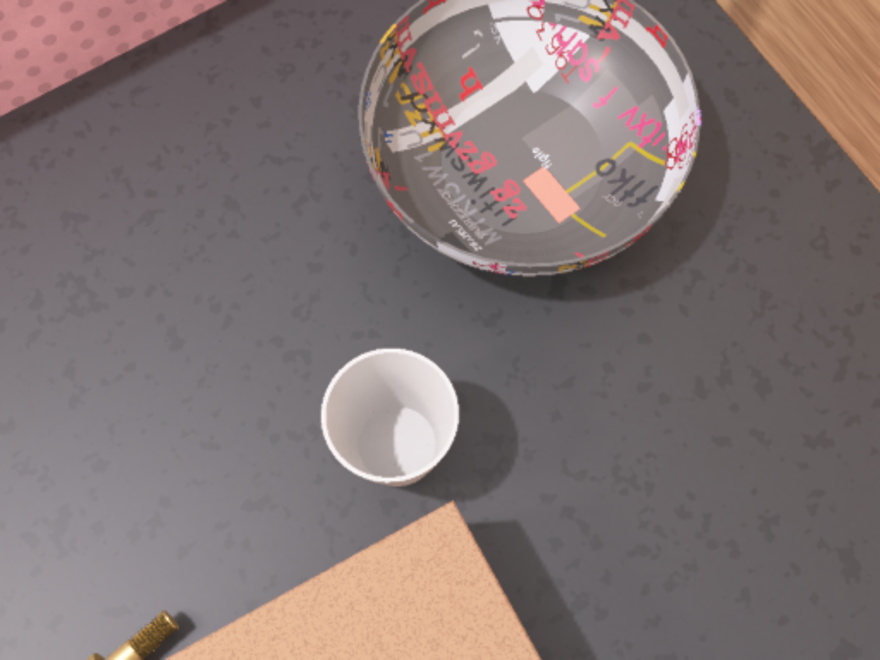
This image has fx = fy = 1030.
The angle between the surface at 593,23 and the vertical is 30°.
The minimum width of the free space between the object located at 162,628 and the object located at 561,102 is 17.9 cm.
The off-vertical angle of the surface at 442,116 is 60°.
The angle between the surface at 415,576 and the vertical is 90°.
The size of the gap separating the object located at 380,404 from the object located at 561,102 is 4.7 cm.
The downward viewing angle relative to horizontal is 71°.
